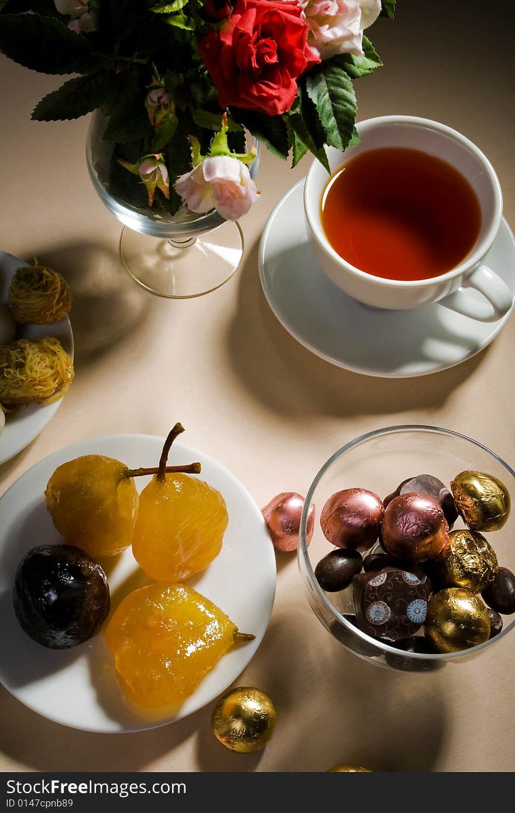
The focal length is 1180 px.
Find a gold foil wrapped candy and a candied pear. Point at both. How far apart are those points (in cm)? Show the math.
Gold foil wrapped candy: at (456, 620), depth ≈ 56.1 cm
Candied pear: at (178, 523), depth ≈ 57.8 cm
Difference across the image ≈ 14.0 cm
Depth difference = 57.8 - 56.1 = 1.7 cm
Distance = sqrt(difference across the image^2 + depth difference^2) = sqrt(14.0^2 + 1.7^2) = 14.1 cm
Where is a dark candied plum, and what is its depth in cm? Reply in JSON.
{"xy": [60, 596], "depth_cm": 56.1}
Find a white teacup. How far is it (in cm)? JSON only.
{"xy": [435, 286], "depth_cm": 60.6}
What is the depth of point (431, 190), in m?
0.652
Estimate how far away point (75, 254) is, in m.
0.692
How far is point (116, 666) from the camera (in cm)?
58.7
